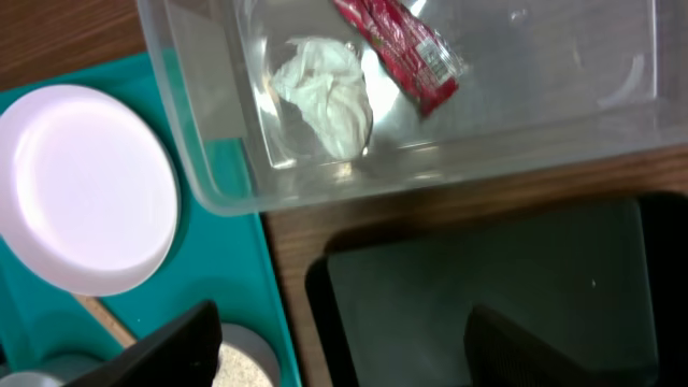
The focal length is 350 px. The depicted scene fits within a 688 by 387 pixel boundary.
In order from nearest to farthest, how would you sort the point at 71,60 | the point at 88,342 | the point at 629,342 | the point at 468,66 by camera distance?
the point at 468,66 → the point at 629,342 → the point at 71,60 → the point at 88,342

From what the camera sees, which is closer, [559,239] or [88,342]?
[559,239]

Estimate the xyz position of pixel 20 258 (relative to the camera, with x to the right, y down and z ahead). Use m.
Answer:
(-0.299, 0.062, 0.322)

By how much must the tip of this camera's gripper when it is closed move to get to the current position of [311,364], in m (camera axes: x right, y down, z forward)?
(-0.028, 0.127, 0.231)

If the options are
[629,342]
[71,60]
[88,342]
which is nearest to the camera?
[629,342]

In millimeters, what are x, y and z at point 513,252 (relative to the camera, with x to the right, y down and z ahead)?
(139, 48, 280)

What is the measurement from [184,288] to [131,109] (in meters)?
0.169

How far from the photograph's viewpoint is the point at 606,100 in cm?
24.9

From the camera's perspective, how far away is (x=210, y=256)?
0.319 meters

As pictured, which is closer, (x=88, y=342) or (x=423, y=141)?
(x=423, y=141)

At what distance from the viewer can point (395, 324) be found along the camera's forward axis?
304 mm

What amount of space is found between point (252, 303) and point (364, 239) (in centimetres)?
12.3

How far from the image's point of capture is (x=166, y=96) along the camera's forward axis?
188 millimetres

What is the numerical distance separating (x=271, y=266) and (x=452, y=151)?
0.179 meters

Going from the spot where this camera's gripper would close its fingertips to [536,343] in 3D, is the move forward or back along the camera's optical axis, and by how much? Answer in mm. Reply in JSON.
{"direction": "back", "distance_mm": 26}

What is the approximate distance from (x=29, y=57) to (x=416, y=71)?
0.341 meters

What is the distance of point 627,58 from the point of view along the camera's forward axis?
24.3 cm

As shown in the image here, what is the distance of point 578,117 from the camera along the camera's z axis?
255mm

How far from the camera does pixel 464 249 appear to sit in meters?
0.285

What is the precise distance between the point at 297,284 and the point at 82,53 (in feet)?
0.912

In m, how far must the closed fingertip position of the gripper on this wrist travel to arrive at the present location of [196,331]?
0.036

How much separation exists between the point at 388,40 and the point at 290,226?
0.168 m

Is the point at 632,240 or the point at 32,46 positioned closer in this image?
the point at 632,240

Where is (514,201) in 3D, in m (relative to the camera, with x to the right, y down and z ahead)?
(0.137, 0.007, 0.275)

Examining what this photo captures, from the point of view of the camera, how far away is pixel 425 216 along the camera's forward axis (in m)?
0.287

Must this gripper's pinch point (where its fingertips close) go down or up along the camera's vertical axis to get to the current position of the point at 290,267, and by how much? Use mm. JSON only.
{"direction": "down", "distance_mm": 32}

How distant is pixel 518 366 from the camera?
0.067m
